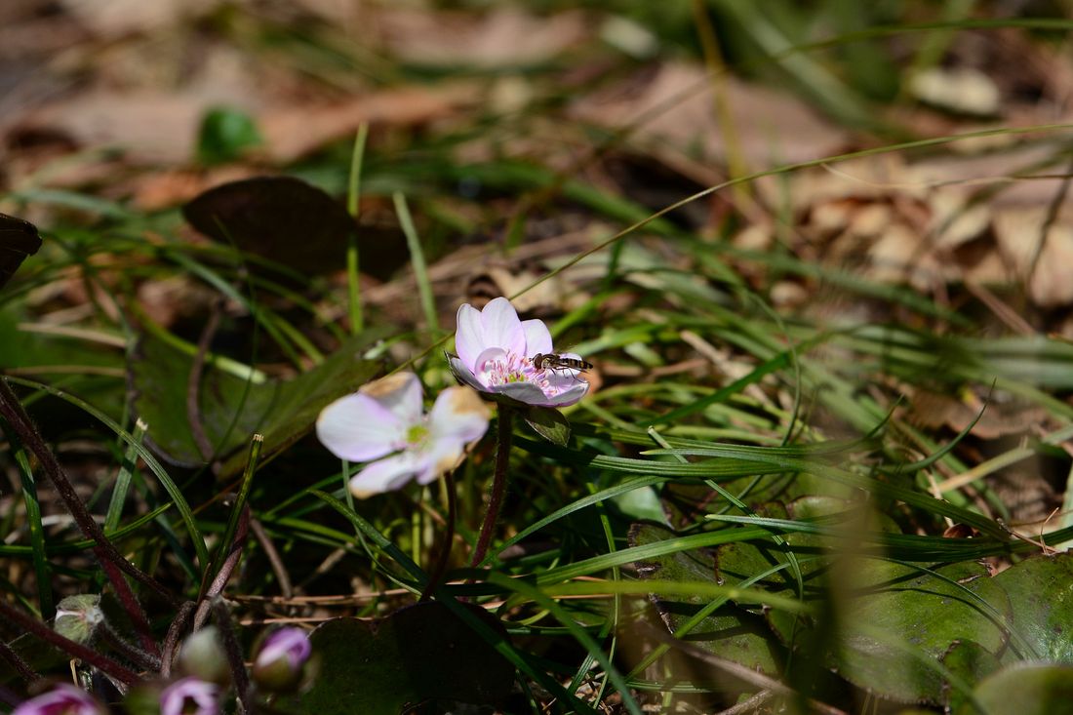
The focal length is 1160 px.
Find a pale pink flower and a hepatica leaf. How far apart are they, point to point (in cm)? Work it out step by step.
Pale pink flower: at (400, 433), depth ≈ 14.9 cm
Hepatica leaf: at (234, 403), depth ≈ 22.5 cm
Offset across the image ≈ 4.1 cm
Depth offset = 22.5 - 14.9 = 7.6 cm
Distance = sqrt(offset across the image^2 + depth offset^2) = sqrt(4.1^2 + 7.6^2) = 8.6 cm
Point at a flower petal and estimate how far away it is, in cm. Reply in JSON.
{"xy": [360, 428], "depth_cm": 14.8}
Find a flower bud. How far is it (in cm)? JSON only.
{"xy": [281, 659], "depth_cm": 13.7}
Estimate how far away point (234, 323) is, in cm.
26.7
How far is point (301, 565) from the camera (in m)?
0.210
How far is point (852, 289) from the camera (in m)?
0.274
